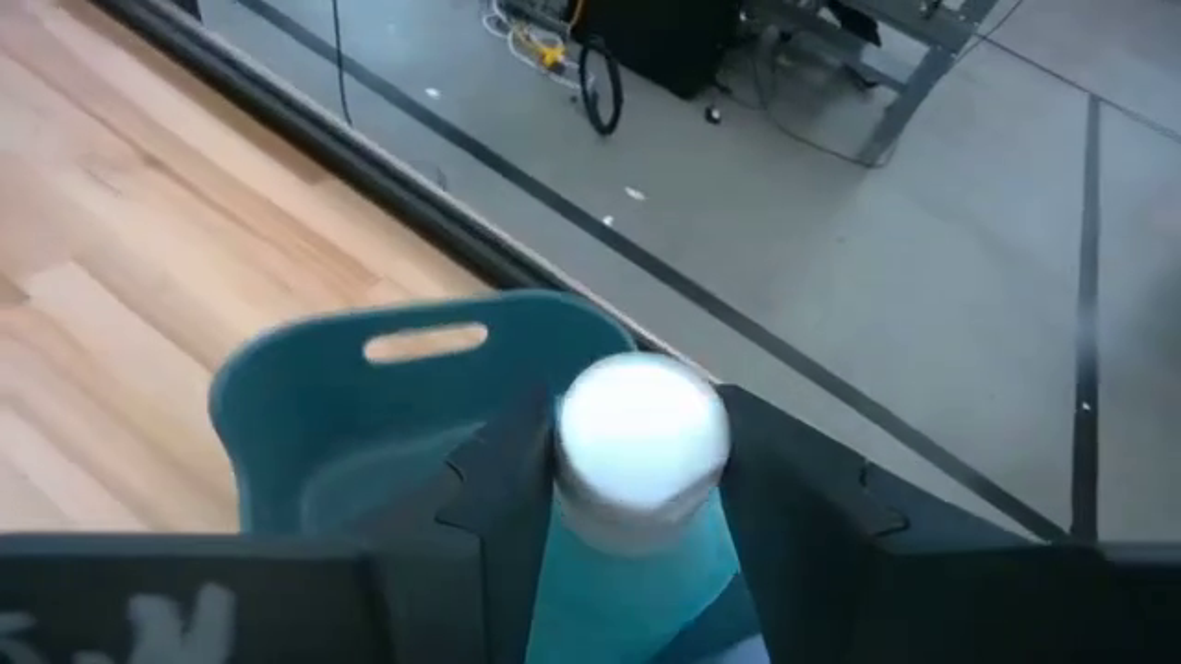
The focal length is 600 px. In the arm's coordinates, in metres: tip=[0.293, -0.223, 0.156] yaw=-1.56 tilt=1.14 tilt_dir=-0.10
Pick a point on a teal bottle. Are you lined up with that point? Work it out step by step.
Teal bottle: at (635, 443)
Spot straight below the gripper: (643, 437)
Gap right in the image ≈ -0.006 m
Gap up in the image ≈ -0.012 m
Image right, in the arm's axes = (cos(yaw), sin(yaw)) = (cos(-1.56), sin(-1.56)) = (0.011, -1.000)
Image up, in the arm's axes = (-sin(yaw), cos(yaw)) = (1.000, 0.011)
Move = gap right × image right + gap up × image up = -0.006 × (0.011, -1.000) + (-0.012) × (1.000, 0.011) = (-0.012, 0.006) m
New position = tip + move = (0.293, -0.223) + (-0.012, 0.006) = (0.281, -0.217) m
Distance to move = √((-0.012)² + 0.006²) = 0.013 m
Lined up (within 0.02 m)? 0.013 < 0.02, so yes
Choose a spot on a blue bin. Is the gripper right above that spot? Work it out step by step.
Blue bin: at (316, 399)
Spot straight below the gripper: (643, 437)
Gap right in the image ≈ -0.088 m
Gap up in the image ≈ 0.075 m
Image right, in the arm's axes = (cos(yaw), sin(yaw)) = (cos(-1.56), sin(-1.56)) = (0.011, -1.000)
Image up, in the arm's axes = (-sin(yaw), cos(yaw)) = (1.000, 0.011)
Move = gap right × image right + gap up × image up = -0.088 × (0.011, -1.000) + 0.075 × (1.000, 0.011) = (0.074, 0.089) m
New position = tip + move = (0.293, -0.223) + (0.074, 0.089) = (0.367, -0.134) m
Distance to move = √(0.074² + 0.089²) = 0.116 m
Lined up (within 0.02 m)? 0.116 ≥ 0.02, so no
